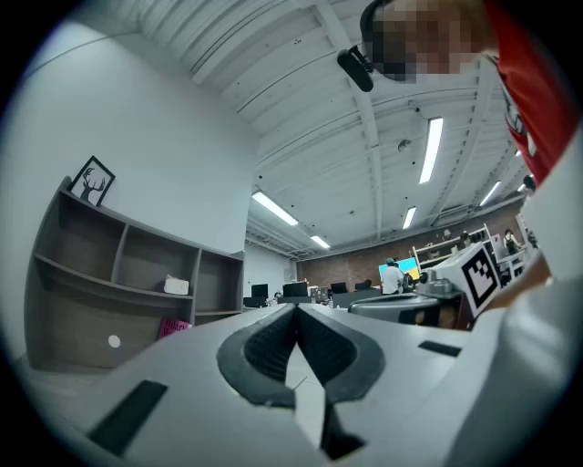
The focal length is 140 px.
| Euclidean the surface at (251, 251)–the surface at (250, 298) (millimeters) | 1483 |
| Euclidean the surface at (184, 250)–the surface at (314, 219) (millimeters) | 3224 |
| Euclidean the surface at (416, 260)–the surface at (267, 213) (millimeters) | 4522 |
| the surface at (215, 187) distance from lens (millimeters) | 842 |
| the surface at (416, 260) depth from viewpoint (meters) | 3.235 |
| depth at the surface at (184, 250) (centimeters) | 54.1 |
